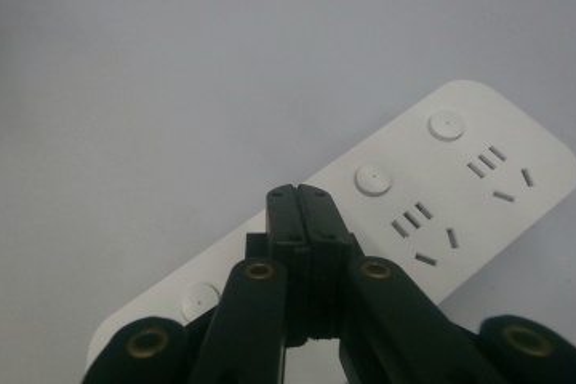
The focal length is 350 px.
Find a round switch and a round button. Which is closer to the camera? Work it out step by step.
Round switch: pixel (202, 296), depth ≈ 12.9 cm
Round button: pixel (447, 124), depth ≈ 15.0 cm
Depths: 12.9 < 15.0
Answer: round switch
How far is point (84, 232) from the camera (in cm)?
17.9
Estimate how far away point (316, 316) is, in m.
0.08
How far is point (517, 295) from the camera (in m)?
0.15
